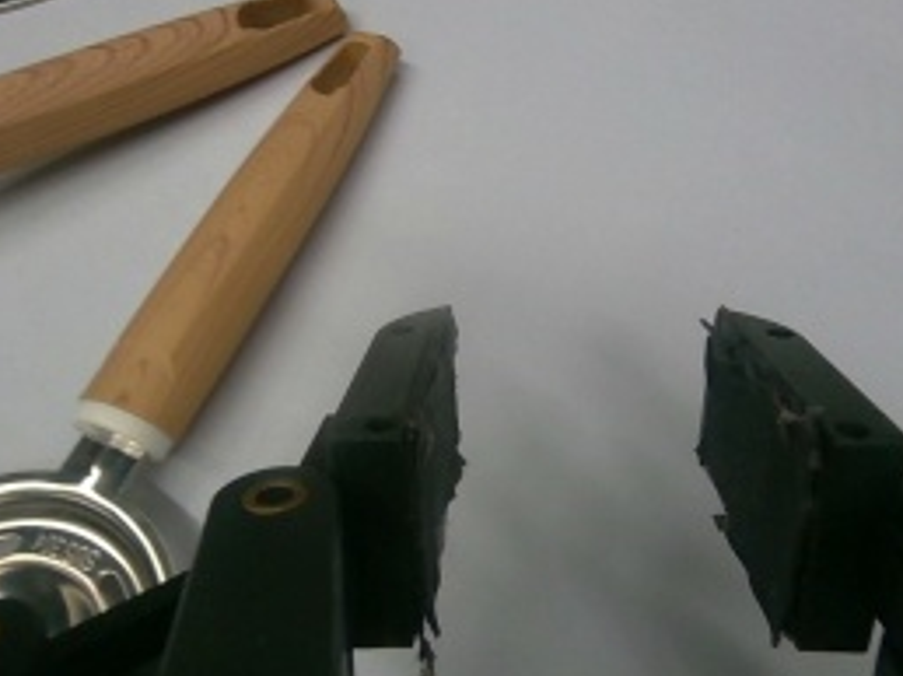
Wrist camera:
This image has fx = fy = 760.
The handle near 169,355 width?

about 1.9 cm

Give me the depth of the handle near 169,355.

about 14.7 cm

